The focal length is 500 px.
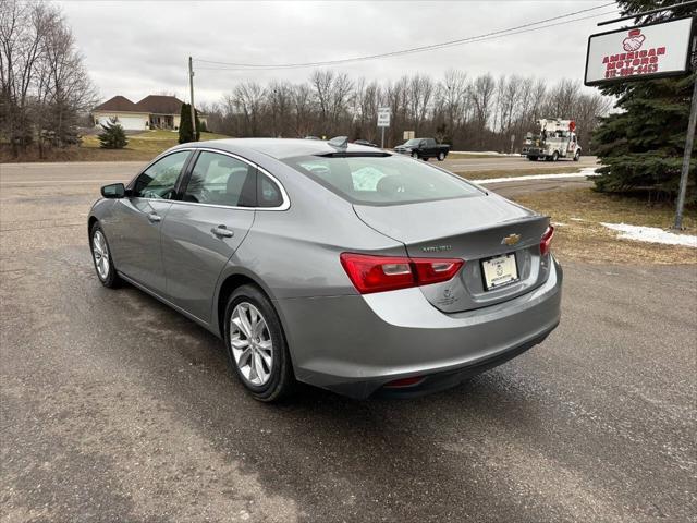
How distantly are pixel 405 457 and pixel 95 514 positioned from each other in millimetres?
1447

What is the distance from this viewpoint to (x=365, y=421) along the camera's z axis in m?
2.93

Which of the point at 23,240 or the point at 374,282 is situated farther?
the point at 23,240

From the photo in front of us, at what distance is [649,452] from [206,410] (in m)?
2.47

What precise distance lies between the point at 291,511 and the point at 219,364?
5.14 feet

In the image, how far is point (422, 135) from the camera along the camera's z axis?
2982 inches

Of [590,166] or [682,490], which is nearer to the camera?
[682,490]

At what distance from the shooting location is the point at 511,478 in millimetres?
2441

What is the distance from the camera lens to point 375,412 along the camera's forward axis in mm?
3023

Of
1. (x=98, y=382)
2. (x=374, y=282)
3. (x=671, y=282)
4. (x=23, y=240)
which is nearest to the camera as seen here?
(x=374, y=282)

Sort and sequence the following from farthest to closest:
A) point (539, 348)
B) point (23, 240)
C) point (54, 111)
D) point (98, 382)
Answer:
point (54, 111) → point (23, 240) → point (539, 348) → point (98, 382)

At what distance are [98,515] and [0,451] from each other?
0.82 meters

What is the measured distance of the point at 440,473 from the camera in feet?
8.13

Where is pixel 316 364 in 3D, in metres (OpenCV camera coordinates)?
(-0.16, 0.53, 2.58)

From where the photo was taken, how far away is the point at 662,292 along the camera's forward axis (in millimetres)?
5730

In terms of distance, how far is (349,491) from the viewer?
7.63 feet

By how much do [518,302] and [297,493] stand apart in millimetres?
1516

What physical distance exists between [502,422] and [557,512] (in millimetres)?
729

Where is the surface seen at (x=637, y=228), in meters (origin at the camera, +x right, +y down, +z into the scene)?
(5.75, -0.66, 10.02)

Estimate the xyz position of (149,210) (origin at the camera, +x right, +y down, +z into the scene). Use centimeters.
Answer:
(-161, -41, 408)

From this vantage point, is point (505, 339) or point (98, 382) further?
point (98, 382)

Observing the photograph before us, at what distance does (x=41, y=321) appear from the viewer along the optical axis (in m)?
4.29

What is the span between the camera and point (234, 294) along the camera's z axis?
10.1 feet
